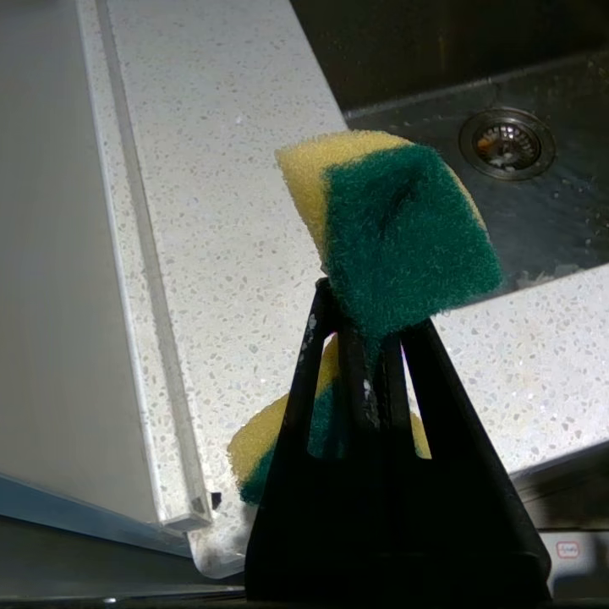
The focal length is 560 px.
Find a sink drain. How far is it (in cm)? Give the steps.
Pixel: (504, 140)
Edge pixels: (459, 144), (554, 144)
Size in the image = 554 - 459 = 95 px
Real size ≈ 12.1 cm
Distance = focal length · real size / size in the image = 560 · 12.1 / 95 = 71.3 cm
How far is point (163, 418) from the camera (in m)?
0.303
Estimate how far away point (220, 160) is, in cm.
40.5
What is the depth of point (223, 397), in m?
0.324
